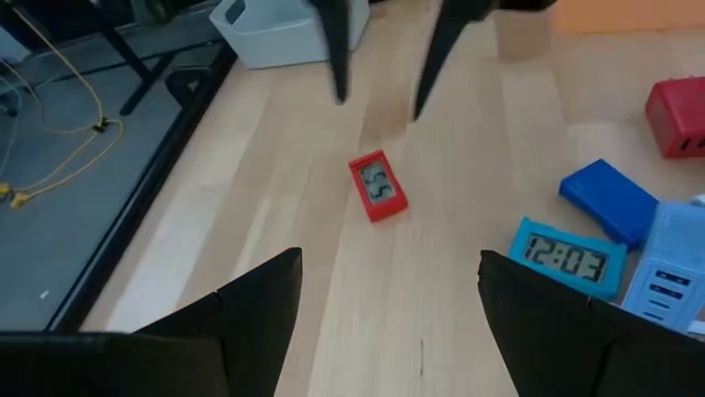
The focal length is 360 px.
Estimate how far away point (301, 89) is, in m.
0.456
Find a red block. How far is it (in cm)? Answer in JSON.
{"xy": [676, 99], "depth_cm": 25.5}
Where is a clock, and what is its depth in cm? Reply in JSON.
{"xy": [581, 260], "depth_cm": 22.3}
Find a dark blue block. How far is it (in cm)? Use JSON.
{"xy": [598, 189], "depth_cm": 24.4}
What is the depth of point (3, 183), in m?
2.411
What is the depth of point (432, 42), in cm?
19.7
